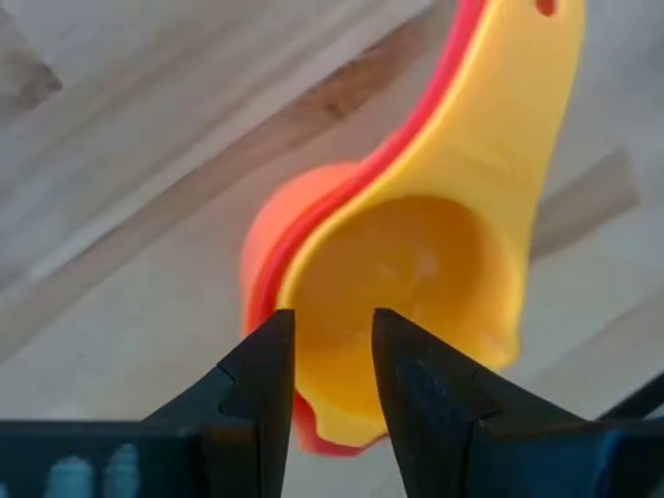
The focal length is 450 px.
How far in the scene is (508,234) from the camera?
12.7 cm

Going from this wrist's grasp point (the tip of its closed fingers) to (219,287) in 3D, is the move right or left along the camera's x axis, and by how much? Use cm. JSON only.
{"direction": "left", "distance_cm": 4.5}

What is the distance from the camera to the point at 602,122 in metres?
0.196

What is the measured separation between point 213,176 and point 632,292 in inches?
8.23

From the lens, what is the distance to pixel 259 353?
78mm

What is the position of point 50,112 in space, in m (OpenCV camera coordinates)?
(-0.090, -0.044, 0.136)

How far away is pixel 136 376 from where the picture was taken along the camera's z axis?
17.1 centimetres

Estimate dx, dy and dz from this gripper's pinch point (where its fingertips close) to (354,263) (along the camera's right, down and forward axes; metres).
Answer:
(0.005, -0.016, 0.028)

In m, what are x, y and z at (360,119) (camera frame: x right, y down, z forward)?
(0.010, -0.047, 0.166)

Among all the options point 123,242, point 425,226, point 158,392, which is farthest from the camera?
point 158,392

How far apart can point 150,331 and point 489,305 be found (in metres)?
0.121

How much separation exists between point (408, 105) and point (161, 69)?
8.9cm

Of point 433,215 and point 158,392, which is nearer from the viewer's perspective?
point 433,215

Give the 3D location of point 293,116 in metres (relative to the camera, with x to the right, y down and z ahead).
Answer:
(-0.014, -0.047, 0.159)

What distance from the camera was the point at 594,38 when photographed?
18.3 cm

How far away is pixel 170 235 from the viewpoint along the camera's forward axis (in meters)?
0.159

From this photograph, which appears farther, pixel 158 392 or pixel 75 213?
pixel 158 392

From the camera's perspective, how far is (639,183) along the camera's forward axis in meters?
0.211

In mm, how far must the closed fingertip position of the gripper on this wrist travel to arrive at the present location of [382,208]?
37

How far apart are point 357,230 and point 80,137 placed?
95 mm

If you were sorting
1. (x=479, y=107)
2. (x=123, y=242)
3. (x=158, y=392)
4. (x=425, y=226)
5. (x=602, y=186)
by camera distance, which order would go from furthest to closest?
(x=602, y=186), (x=158, y=392), (x=123, y=242), (x=425, y=226), (x=479, y=107)

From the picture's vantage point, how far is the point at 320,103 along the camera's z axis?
6.30 inches

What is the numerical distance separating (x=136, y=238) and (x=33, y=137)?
4.5 centimetres

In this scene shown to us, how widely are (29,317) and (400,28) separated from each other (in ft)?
0.552

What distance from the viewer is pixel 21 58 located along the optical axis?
0.130m

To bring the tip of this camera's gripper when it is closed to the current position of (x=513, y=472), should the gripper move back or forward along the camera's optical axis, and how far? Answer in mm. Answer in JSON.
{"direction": "back", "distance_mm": 57}

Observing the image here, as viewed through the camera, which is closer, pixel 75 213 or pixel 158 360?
pixel 75 213
